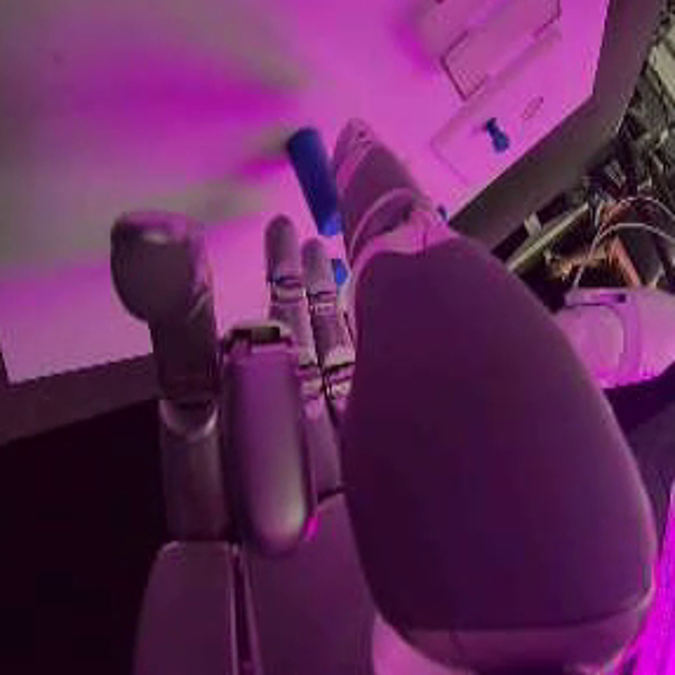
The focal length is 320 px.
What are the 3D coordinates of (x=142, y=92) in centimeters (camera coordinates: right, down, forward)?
(-6.7, -6.1, 8.3)

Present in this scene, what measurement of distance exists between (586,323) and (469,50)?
1.026ft

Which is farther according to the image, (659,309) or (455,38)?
(659,309)

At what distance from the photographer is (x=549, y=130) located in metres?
0.251

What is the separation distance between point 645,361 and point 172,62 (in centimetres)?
50.5

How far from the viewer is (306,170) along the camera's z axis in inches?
4.82

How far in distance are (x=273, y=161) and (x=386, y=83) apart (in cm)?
6.2

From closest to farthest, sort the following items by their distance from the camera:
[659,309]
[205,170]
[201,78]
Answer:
[201,78] → [205,170] → [659,309]

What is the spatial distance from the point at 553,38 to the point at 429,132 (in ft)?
0.335

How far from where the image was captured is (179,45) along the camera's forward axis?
0.078 m

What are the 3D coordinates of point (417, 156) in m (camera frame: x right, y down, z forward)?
(0.052, -0.099, 0.195)

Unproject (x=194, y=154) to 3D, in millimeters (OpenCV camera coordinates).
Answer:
(-60, -56, 114)

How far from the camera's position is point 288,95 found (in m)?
0.114

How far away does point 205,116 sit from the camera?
10.3 centimetres

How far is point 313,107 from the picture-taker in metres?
0.125

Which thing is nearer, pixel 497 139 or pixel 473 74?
pixel 473 74

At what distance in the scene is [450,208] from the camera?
30.5cm

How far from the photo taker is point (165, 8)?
2.61 inches

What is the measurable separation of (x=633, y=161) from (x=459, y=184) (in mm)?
495

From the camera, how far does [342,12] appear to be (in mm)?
92

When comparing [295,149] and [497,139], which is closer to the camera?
[295,149]

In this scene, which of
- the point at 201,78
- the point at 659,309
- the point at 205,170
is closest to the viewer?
the point at 201,78
